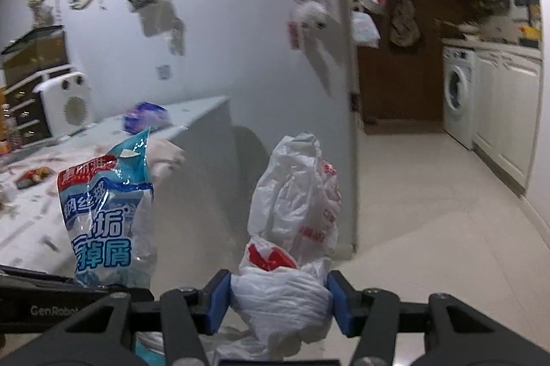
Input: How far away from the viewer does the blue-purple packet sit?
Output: 69.3 cm.
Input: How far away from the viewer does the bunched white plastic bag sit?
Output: 14.3 cm.
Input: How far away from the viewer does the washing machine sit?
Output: 217.8 cm.
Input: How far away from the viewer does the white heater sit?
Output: 87.7 cm.
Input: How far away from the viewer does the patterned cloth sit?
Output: 37.0 cm.
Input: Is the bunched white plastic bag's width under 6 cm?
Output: Yes.
